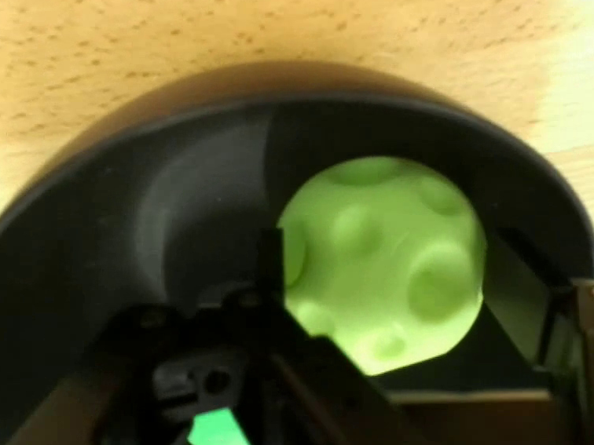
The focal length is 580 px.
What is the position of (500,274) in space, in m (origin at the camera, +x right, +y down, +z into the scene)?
(0.053, 0.014, 0.149)

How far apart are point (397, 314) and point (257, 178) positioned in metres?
0.067

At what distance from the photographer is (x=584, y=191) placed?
0.702 feet

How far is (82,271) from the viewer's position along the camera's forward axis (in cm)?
17.8

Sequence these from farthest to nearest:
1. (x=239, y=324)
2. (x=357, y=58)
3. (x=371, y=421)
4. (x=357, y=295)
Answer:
1. (x=357, y=58)
2. (x=357, y=295)
3. (x=239, y=324)
4. (x=371, y=421)

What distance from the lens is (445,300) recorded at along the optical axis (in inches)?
6.05

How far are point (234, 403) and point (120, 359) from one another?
0.027 m

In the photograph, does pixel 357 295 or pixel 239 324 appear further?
pixel 357 295

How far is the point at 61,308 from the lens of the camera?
0.173 m

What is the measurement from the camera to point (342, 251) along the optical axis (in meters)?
0.152

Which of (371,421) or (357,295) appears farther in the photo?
(357,295)

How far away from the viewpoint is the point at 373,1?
16.1cm

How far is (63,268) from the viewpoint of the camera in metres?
0.169

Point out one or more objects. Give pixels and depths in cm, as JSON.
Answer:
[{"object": "light-green bumpy ball", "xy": [383, 263], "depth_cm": 15.0}]

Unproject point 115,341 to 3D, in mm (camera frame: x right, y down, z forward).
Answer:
(-34, 22, 107)

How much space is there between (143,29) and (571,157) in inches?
5.81

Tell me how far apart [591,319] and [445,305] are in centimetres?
4.8

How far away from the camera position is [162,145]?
17.5 centimetres
